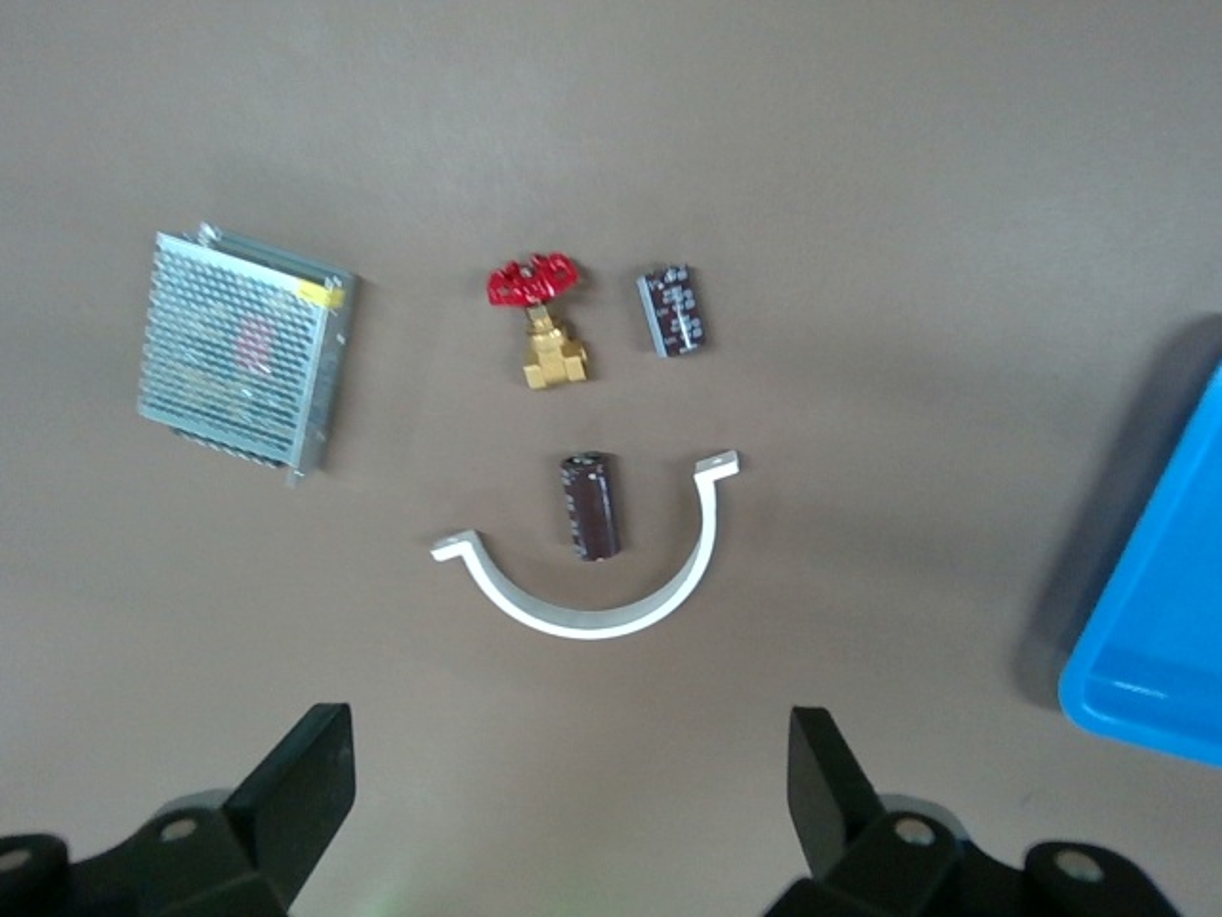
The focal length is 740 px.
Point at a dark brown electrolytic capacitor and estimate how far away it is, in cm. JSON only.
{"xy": [587, 469], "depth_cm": 44.7}
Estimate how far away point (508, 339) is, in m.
0.448
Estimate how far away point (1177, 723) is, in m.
0.468
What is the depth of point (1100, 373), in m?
0.426
